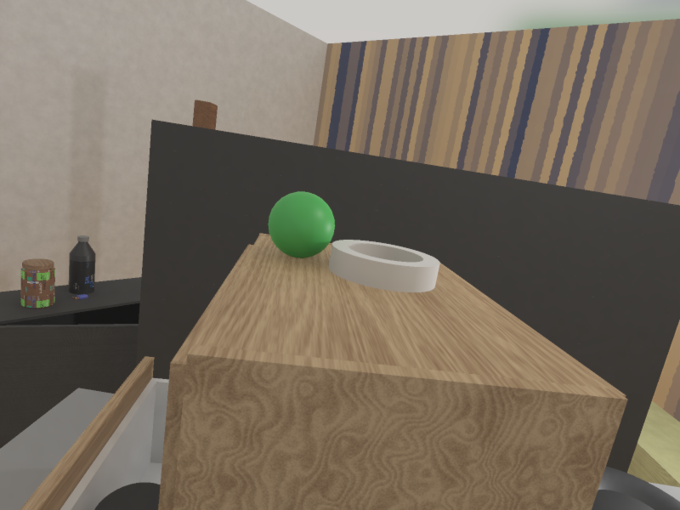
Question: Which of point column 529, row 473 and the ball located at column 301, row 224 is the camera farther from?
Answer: The ball located at column 301, row 224

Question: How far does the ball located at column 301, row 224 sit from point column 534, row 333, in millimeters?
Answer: 220mm

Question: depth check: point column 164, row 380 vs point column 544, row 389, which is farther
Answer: Point column 164, row 380

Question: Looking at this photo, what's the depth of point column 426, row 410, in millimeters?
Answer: 214mm

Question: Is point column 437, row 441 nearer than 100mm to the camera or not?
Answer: Nope

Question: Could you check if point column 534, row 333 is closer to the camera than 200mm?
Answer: Nope

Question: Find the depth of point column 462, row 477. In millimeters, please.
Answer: 225mm

